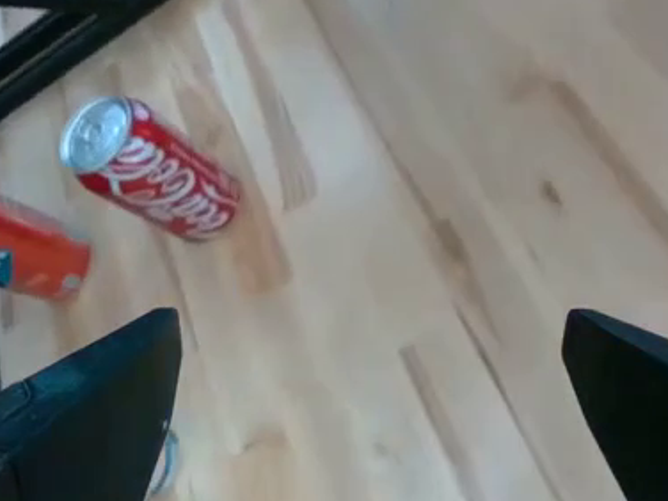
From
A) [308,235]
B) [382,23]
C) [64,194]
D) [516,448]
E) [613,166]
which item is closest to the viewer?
[516,448]

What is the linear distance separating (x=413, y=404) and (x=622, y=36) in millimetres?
266

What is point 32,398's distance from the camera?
0.070 meters

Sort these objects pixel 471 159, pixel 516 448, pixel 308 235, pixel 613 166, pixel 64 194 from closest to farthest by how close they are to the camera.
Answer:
1. pixel 516 448
2. pixel 613 166
3. pixel 471 159
4. pixel 308 235
5. pixel 64 194

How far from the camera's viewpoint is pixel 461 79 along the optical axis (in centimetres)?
40.1

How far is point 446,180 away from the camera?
0.381m

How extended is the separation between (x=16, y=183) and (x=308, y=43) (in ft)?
1.044

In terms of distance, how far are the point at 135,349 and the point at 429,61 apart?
0.376m

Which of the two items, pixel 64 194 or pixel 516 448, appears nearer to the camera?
pixel 516 448

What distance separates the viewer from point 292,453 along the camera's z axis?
365mm

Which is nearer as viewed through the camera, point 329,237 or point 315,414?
point 315,414

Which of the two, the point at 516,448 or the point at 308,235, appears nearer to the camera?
the point at 516,448

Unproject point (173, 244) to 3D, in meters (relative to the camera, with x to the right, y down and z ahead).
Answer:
(-0.127, -0.005, 0.455)

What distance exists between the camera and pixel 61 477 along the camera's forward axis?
0.220 feet

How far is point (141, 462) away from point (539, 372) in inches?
10.95

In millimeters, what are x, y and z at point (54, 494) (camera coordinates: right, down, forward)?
(-32, 28, 66)

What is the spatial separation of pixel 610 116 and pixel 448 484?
9.41 inches

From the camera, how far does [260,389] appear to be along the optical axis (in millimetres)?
387

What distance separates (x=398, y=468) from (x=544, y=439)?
0.274 ft

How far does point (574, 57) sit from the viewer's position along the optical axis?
37.2cm

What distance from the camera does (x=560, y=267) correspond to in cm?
33.6

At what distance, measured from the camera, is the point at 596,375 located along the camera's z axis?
9.7cm

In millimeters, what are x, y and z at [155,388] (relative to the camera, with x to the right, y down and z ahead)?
(-29, 22, 93)
